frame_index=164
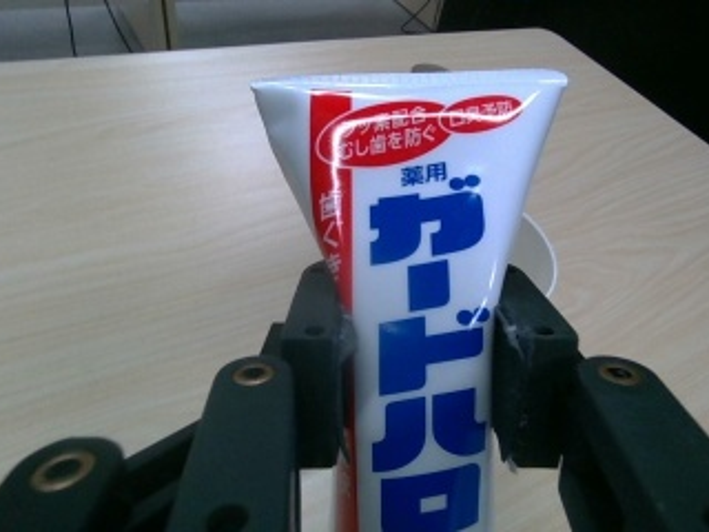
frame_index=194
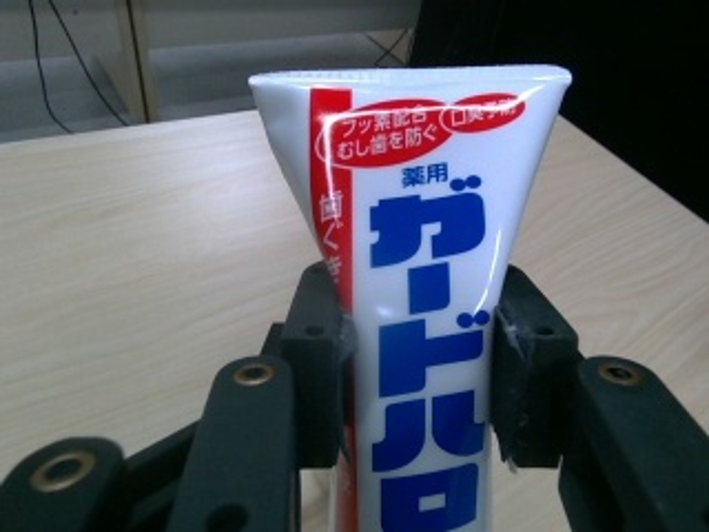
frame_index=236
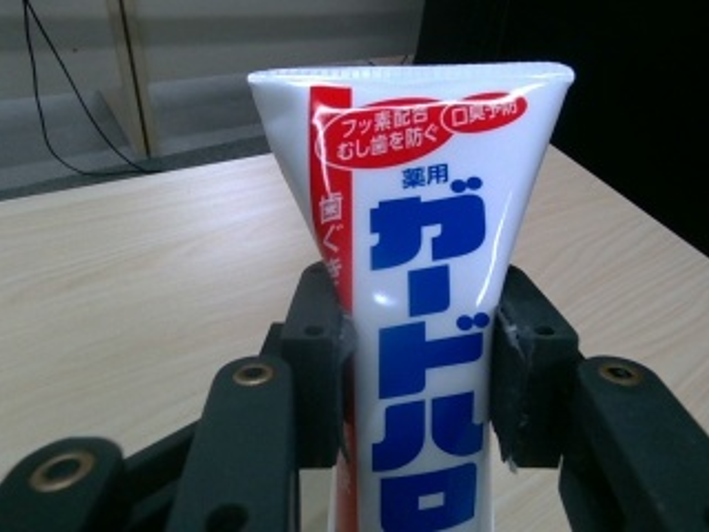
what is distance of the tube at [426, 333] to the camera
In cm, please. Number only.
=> 8
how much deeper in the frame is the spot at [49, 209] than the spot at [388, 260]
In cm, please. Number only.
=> 30
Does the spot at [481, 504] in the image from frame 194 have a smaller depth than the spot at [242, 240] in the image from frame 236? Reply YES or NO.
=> YES
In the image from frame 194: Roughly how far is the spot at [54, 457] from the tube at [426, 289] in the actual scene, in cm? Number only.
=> 6
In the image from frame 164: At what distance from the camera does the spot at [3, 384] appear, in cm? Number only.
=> 23
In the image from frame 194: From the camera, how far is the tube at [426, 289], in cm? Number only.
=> 8
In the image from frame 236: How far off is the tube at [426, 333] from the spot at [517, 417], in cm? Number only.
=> 2
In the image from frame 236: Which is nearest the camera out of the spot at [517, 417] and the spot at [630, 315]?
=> spot at [517, 417]
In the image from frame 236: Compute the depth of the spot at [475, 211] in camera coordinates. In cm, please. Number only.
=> 8
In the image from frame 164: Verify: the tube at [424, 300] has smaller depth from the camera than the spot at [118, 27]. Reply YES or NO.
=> YES
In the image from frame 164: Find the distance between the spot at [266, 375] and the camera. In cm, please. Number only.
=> 7
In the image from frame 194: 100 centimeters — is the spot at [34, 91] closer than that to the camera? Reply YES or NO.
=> NO
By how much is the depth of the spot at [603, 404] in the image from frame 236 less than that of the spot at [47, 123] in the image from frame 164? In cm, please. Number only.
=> 28
